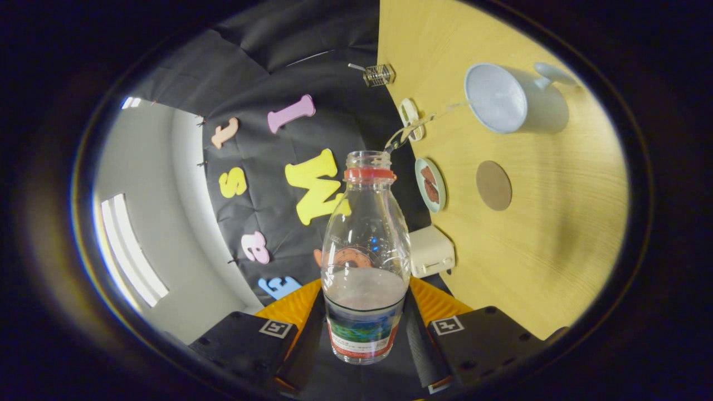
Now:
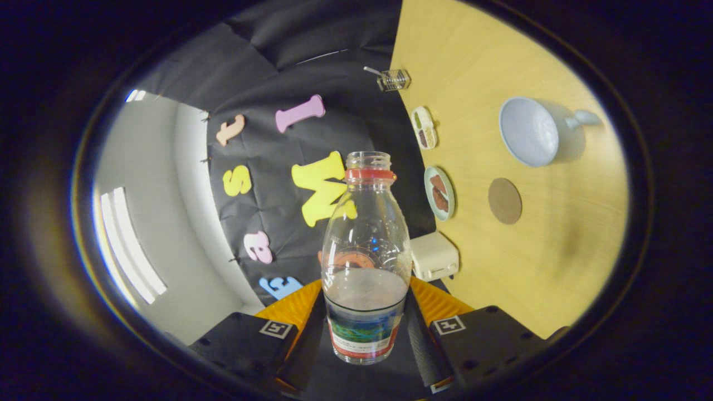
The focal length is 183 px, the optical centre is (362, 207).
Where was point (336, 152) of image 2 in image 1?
[328, 150]
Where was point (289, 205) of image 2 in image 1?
[284, 205]
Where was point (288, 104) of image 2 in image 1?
[279, 105]
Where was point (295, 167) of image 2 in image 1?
[288, 166]
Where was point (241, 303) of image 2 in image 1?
[241, 304]
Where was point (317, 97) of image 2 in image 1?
[307, 96]
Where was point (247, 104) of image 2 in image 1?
[240, 107]
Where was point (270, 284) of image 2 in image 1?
[269, 284]
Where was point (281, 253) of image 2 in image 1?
[277, 252]
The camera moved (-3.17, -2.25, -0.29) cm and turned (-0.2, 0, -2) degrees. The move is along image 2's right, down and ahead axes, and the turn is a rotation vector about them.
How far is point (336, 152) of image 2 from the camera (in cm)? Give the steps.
Same point in image 1: (328, 150)
Lens distortion: too large to triangulate
Depth by eye ≈ 81.6 cm
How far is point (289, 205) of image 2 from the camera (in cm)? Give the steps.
Same point in image 1: (284, 205)
Lens distortion: small
Corrected for the turn = (284, 205) rotated by (0.2, 0, 2) degrees = (284, 202)
Disparity in x = 284 - 289 = -5 px, too small to triangulate
Depth by eye ≈ 94.5 cm
